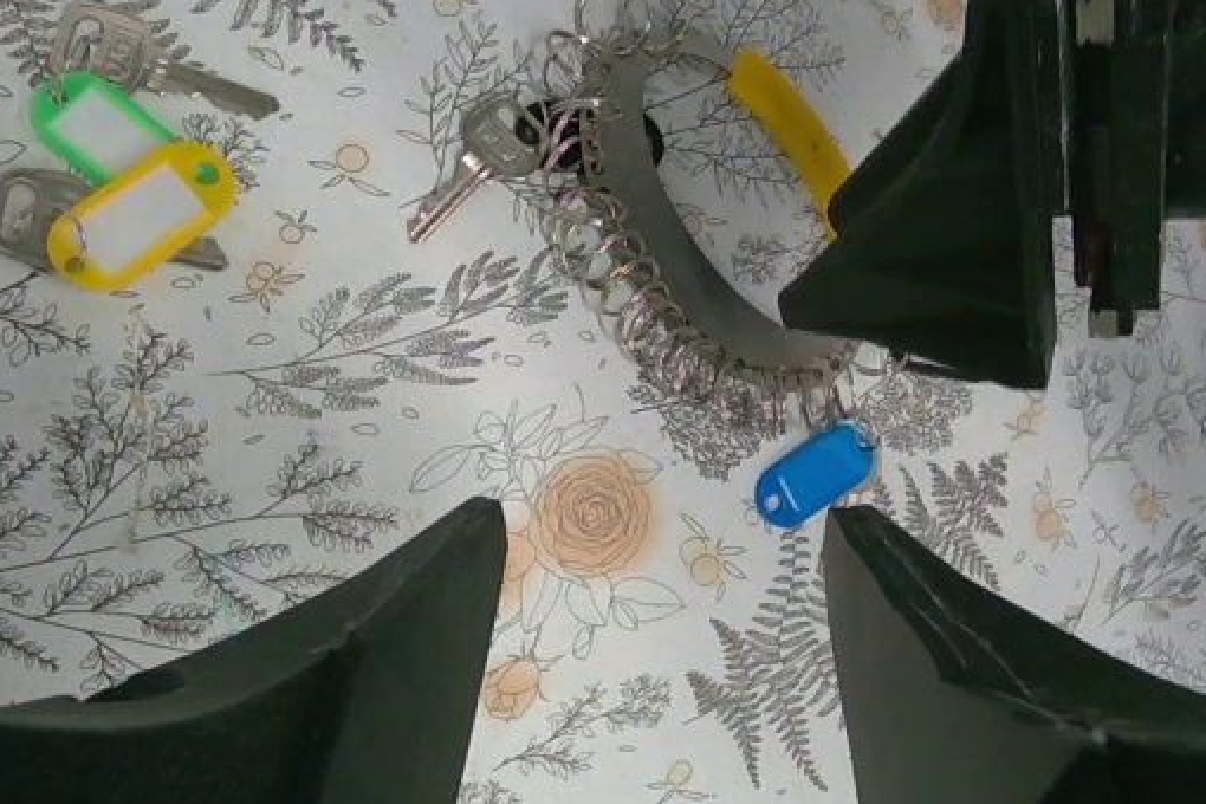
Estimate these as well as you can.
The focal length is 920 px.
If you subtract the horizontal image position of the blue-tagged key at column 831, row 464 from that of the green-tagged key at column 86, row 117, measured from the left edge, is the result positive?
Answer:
no
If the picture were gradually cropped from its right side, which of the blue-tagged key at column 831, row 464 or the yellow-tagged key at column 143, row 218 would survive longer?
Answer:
the yellow-tagged key
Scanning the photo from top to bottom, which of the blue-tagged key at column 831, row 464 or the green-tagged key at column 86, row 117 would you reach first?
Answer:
the green-tagged key
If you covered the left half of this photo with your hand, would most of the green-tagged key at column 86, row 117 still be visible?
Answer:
no
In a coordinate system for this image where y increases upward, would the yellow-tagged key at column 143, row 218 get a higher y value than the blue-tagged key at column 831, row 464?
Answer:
yes
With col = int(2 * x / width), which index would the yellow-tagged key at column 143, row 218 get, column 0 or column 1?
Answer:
column 0
